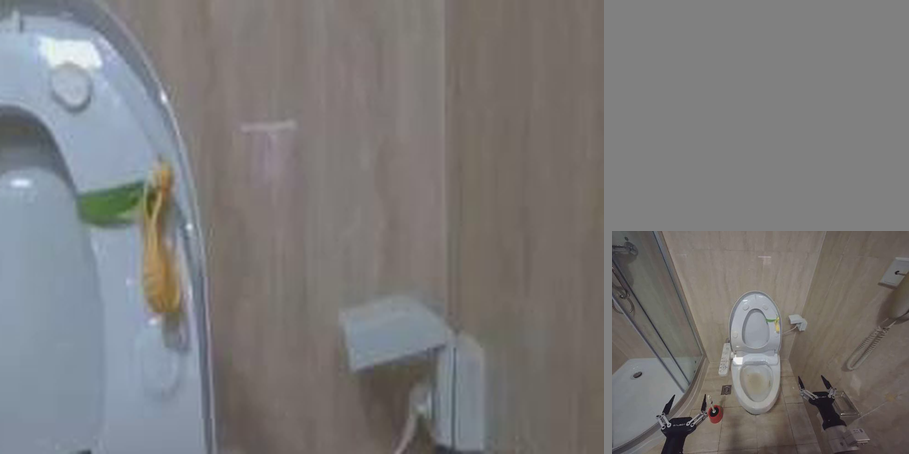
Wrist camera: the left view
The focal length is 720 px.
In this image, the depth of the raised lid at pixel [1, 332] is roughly 64.2 centimetres.
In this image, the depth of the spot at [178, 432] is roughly 57.2 centimetres.
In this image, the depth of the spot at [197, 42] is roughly 93.6 centimetres.
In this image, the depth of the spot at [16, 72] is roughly 63.9 centimetres.
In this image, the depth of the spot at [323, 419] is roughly 96.8 centimetres.
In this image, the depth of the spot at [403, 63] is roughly 96.2 centimetres.
